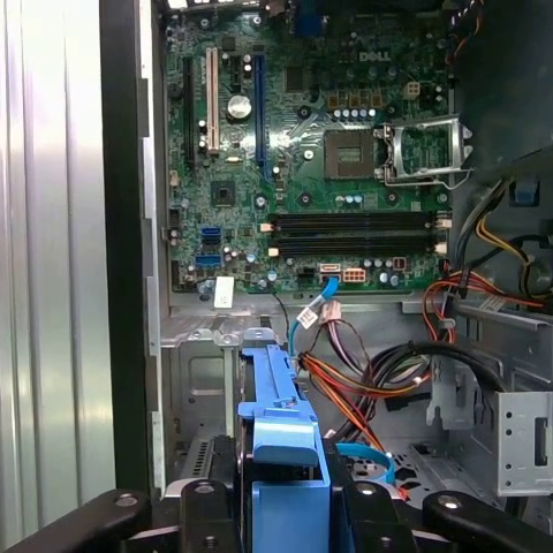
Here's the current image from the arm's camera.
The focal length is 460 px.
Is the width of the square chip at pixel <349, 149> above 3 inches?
no

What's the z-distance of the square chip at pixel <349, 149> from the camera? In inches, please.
15 inches

